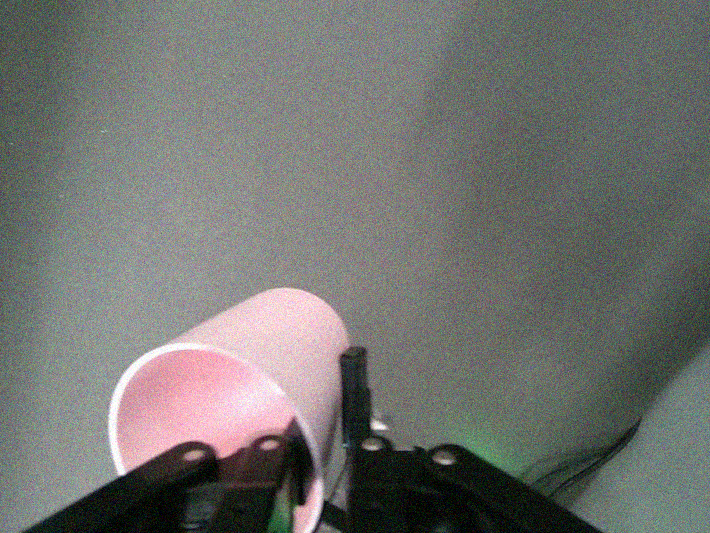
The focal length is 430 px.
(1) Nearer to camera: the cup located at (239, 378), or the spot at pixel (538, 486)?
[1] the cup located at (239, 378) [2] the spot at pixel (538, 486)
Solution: [1] the cup located at (239, 378)
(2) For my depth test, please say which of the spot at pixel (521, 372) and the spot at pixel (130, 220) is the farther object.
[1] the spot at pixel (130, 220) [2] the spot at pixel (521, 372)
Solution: [2] the spot at pixel (521, 372)
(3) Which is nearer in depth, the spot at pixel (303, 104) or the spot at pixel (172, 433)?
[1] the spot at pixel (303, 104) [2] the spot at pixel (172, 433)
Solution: [2] the spot at pixel (172, 433)
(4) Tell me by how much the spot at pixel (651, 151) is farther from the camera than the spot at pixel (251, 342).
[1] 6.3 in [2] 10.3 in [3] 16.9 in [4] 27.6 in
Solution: [3] 16.9 in
